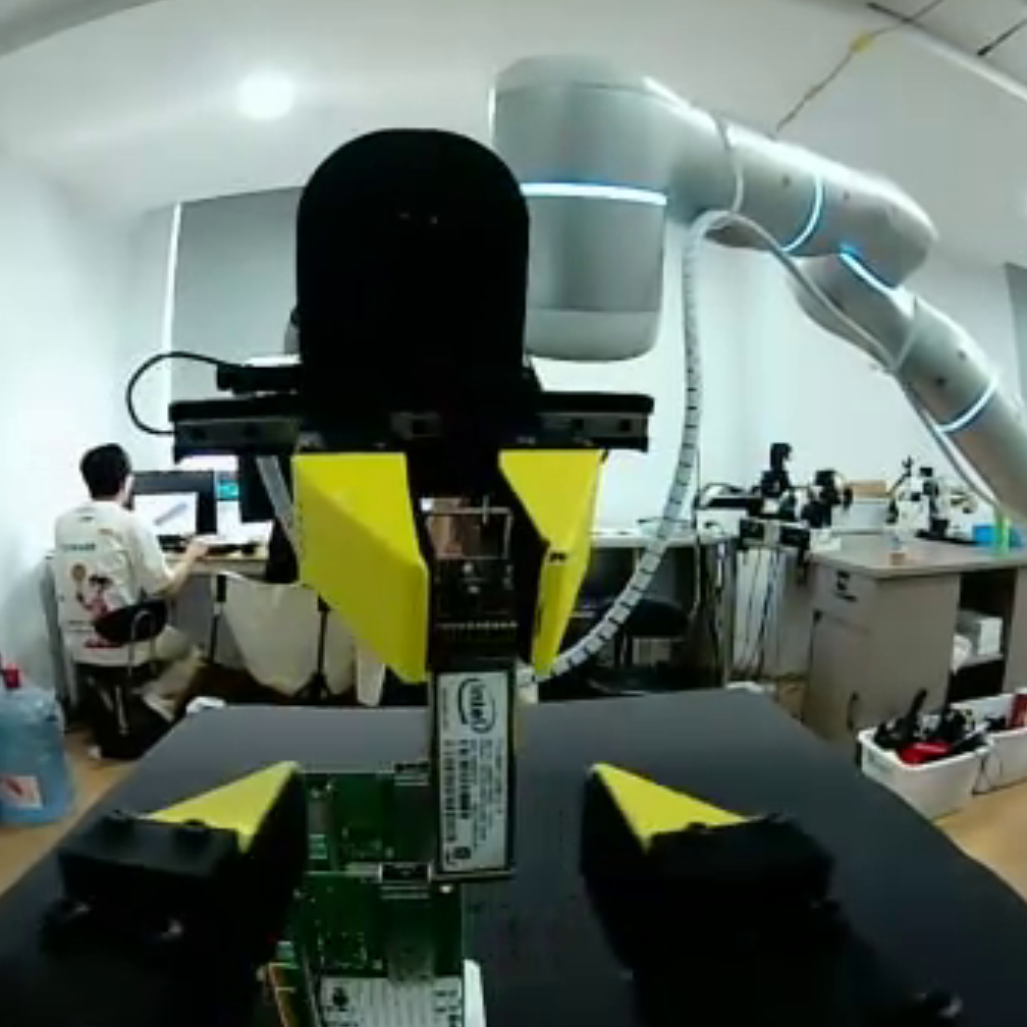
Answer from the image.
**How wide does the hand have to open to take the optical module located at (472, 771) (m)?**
0.013 meters

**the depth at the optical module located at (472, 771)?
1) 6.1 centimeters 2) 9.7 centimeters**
2) 9.7 centimeters

